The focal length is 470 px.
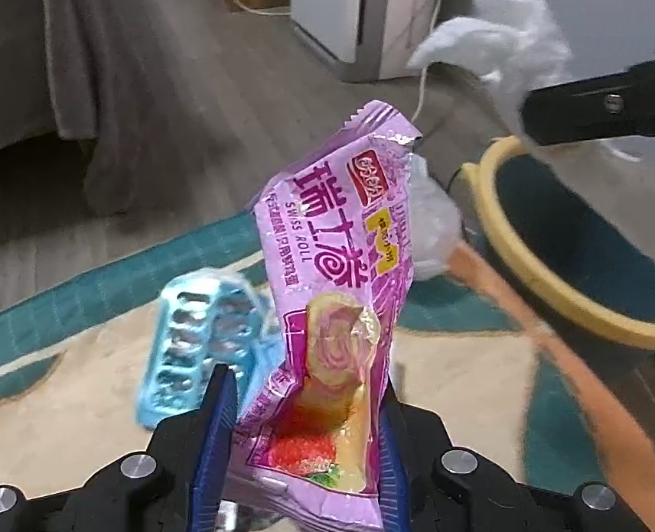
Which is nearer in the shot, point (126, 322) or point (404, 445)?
point (404, 445)

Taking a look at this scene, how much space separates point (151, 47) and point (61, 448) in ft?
4.07

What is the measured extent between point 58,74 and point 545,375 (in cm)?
65.6

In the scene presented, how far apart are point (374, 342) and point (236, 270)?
226 mm

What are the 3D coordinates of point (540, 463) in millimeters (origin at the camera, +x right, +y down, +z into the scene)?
(129, 118, 245)

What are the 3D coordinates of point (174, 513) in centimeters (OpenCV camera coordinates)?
(-2.4, 4.0, 6.5)

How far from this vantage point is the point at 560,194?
0.47 metres

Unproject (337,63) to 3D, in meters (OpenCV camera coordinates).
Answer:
(0.029, -0.488, 1.059)

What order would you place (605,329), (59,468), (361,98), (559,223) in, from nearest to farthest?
(59,468), (605,329), (559,223), (361,98)

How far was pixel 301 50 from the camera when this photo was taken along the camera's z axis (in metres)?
1.19

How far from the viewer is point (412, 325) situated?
12.30 inches

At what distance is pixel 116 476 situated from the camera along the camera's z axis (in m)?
0.07

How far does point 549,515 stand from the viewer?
0.07 metres

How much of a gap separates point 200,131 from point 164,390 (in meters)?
0.72

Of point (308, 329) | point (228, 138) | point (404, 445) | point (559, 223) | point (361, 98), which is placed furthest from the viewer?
point (361, 98)

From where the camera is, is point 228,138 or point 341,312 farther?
point 228,138

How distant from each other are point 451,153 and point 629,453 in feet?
2.39

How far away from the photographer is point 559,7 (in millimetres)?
725

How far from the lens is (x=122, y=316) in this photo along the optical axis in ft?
0.97

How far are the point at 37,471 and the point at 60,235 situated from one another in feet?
1.77

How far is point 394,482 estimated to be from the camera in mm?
81

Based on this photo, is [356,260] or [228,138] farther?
[228,138]

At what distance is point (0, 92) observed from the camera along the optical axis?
523 millimetres
